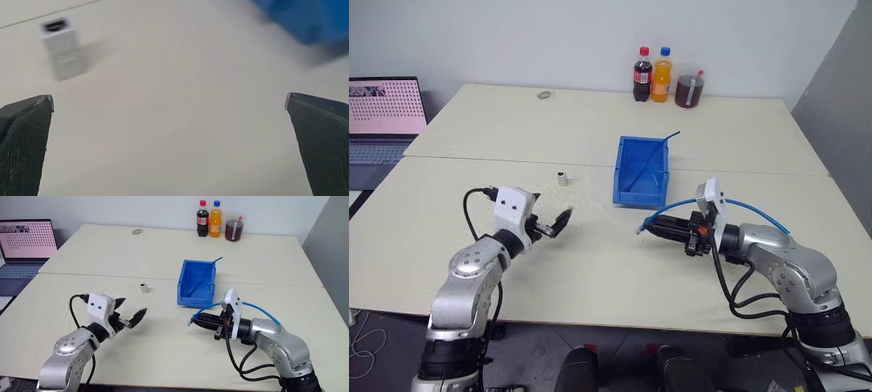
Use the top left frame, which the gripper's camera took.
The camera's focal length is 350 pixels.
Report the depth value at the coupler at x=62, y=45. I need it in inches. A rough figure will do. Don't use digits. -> Eight inches
